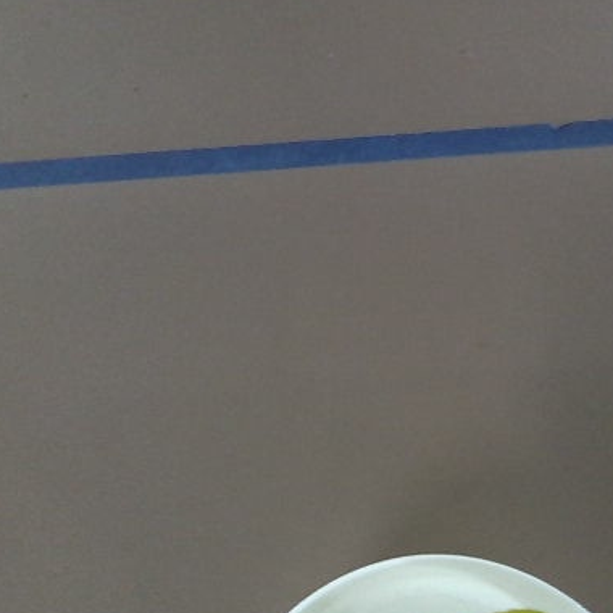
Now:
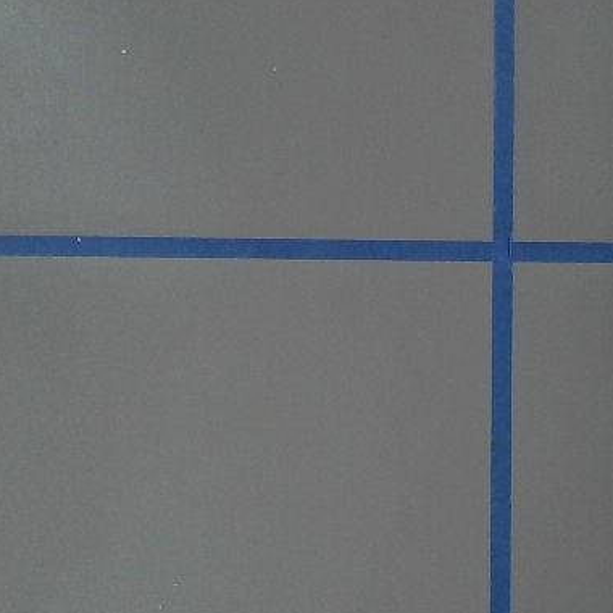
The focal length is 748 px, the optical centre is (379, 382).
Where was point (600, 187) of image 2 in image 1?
[27, 89]
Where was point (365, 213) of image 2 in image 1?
out of view
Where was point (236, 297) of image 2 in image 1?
out of view
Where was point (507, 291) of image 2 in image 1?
out of view
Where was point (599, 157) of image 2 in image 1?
[25, 50]
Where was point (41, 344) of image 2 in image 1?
out of view
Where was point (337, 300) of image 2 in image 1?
out of view
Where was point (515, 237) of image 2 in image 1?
out of view
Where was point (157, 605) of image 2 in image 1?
out of view
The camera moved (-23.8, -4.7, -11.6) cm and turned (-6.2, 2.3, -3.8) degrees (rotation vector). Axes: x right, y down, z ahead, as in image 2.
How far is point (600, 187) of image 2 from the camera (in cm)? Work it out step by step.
Same point in image 1: (27, 89)
Lens distortion: small
Corrected for the turn = (27, 89) rotated by (6.2, -2.3, 3.8) degrees = (-6, -42)
Disparity in x = -6 − 600 = -606 px
Pixels from centre = -6 − 379 = -385 px
Depth = (focal length × move right − pixels from centre × move ahead) ÷ disparity = (748 × (-23.8) − (-385) × (-11.6)) ÷ (-606) = (-17802.4 − 4466) ÷ (-606) = -22268.4 ÷ (-606) = 36.7 cm
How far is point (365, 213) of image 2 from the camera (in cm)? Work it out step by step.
Same point in image 1: out of view, so can't triangulate
Estimated depth ≈ 36.7 cm
